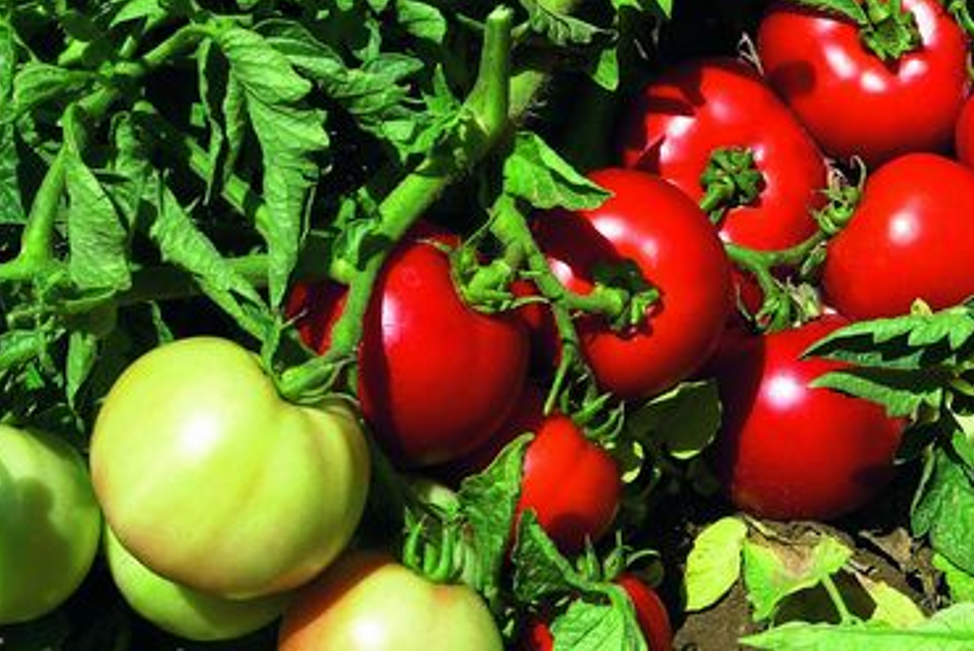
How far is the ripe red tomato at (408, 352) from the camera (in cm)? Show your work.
Edges: (327, 282), (461, 459)
Actual size ≈ 6.1 cm
Apparent size = √((461 − 327)² + (459 − 282)²) = 222 px
Focal length ≈ 2840 px
Distance from the camera = focal length × actual size / apparent size = 2840 × 6.1 / 222 = 78.0 cm
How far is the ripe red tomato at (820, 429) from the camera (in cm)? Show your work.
Edges: (820, 317), (818, 521)
Actual size ≈ 6.3 cm
Apparent size = √((820 − 818)² + (521 − 317)²) = 204 px
Distance from the camera = focal length × actual size / apparent size = 2840 × 6.3 / 204 = 87.7 cm
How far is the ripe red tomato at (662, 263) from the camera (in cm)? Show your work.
Edges: (596, 171), (679, 381)
Actual size ≈ 6.5 cm
Apparent size = √((679 − 596)² + (381 − 171)²) = 226 px
Distance from the camera = focal length × actual size / apparent size = 2840 × 6.5 / 226 = 81.7 cm
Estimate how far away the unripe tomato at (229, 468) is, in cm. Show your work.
Edges: (89, 468), (369, 468)
Actual size ≈ 7.2 cm
Apparent size = 369 − 89 = 280 px
Distance from the camera = focal length × actual size / apparent size = 2840 × 7.2 / 280 = 73.0 cm
